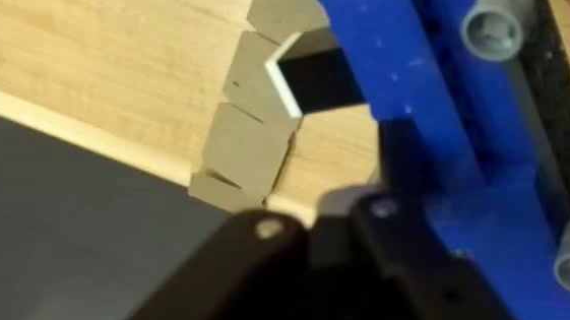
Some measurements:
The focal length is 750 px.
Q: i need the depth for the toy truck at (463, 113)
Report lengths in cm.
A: ~15.0 centimetres
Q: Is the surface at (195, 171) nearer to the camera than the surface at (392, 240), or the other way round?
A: the surface at (392, 240)
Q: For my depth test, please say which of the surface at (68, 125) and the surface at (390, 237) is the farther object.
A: the surface at (68, 125)
